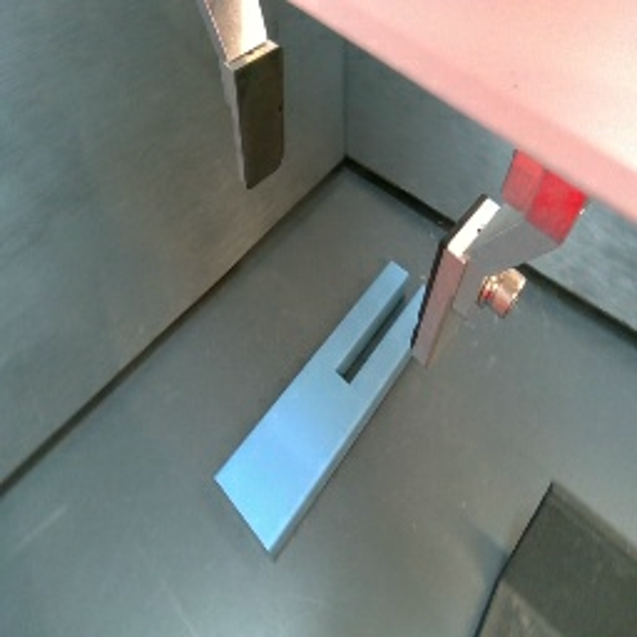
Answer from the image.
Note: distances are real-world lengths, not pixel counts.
point (466, 563) to point (399, 165) straight line - 0.215 m
point (327, 610) vs point (414, 130) closest - point (327, 610)
nearer item, point (466, 563) vs point (399, 165) - point (466, 563)
Euclidean point (327, 610)–point (267, 314) - 0.137 m
